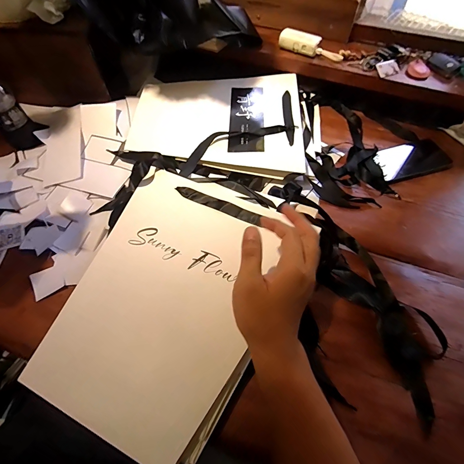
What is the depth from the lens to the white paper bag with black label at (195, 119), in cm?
57.8
